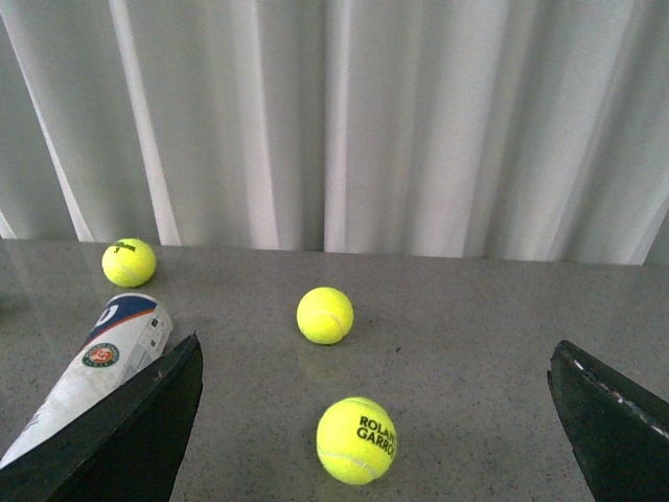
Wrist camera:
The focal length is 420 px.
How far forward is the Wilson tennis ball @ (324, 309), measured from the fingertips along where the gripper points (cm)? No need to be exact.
31
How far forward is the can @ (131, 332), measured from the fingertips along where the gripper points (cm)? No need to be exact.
24
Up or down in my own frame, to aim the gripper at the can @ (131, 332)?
down
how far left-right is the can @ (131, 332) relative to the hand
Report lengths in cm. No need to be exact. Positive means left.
+21
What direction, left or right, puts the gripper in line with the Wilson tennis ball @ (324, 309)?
left
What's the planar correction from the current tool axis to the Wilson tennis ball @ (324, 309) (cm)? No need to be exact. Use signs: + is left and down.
[+2, +23]
